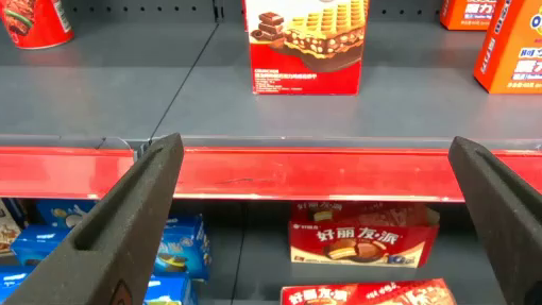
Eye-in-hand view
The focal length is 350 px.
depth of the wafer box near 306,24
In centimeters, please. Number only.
28.3
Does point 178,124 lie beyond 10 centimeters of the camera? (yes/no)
yes
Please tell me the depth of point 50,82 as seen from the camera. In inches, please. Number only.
14.3
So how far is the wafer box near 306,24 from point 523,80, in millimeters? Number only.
200
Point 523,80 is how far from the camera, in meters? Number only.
0.293
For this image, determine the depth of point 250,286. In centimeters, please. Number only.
59.6
